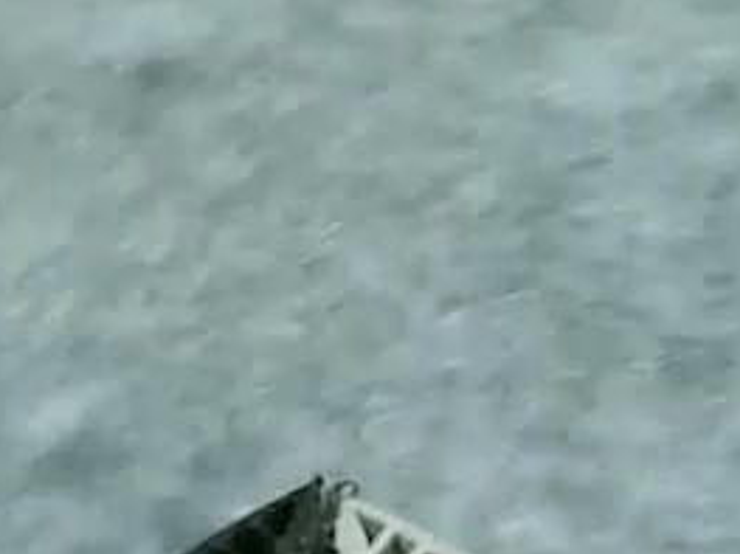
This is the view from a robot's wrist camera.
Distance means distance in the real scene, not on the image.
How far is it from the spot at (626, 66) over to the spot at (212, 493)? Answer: 6.9 cm.
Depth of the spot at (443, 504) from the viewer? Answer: 14.1 cm.
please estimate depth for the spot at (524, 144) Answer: 14.8 cm.
